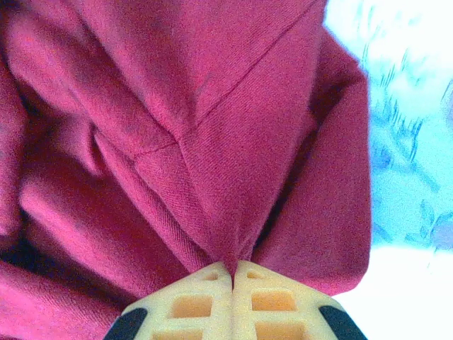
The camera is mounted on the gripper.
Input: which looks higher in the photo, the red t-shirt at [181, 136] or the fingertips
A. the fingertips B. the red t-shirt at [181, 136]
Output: B
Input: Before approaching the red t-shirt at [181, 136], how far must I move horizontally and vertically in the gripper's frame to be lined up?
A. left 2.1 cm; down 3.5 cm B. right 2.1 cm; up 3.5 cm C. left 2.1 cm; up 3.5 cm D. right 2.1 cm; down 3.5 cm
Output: C
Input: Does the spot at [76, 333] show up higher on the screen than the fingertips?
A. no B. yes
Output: A
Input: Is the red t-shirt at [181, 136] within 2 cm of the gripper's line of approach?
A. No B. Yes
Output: A
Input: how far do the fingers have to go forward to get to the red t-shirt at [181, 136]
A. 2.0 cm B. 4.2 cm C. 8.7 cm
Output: B
